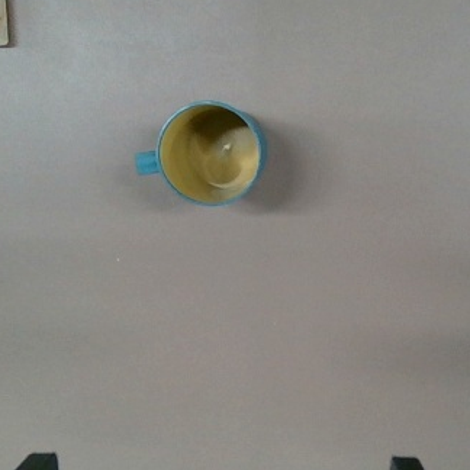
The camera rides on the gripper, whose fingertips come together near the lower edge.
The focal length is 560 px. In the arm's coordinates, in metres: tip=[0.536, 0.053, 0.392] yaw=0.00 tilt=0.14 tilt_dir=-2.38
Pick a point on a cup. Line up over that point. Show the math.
Cup: at (211, 154)
Where the gripper would land: (293, 241)
Error right in the picture ≈ -0.078 m
Error up in the picture ≈ 0.083 m
Picture right, in the arm's axes = (cos(yaw), sin(yaw)) = (cos(0.00), sin(0.00)) = (1.000, 0.000)
Picture up, in the arm's axes = (-sin(yaw), cos(yaw)) = (0.000, 1.000)
Move = error right × picture right + error up × picture up = -0.078 × (1.000, 0.000) + 0.083 × (0.000, 1.000) = (-0.078, 0.083) m
Goal = tip + move = (0.536, 0.053) + (-0.078, 0.083) = (0.458, 0.136) m
Length of the move = √((-0.078)² + 0.083²) = 0.114 m
Lined up to begin with (within 0.02 m)? 0.114 ≥ 0.02, so no
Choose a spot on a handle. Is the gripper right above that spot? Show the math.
Handle: at (145, 160)
Where the gripper would land: (293, 241)
Error right in the picture ≈ -0.136 m
Error up in the picture ≈ 0.079 m
Picture right, in the arm's axes = (cos(yaw), sin(yaw)) = (cos(0.00), sin(0.00)) = (1.000, 0.000)
Picture up, in the arm's axes = (-sin(yaw), cos(yaw)) = (0.000, 1.000)
Move = error right × picture right + error up × picture up = -0.136 × (1.000, 0.000) + 0.079 × (0.000, 1.000) = (-0.136, 0.079) m
Goal = tip + move = (0.536, 0.053) + (-0.136, 0.079) = (0.400, 0.132) m
Length of the move = √((-0.136)² + 0.079²) = 0.157 m
Lined up (within 0.02 m)? 0.157 ≥ 0.02, so no
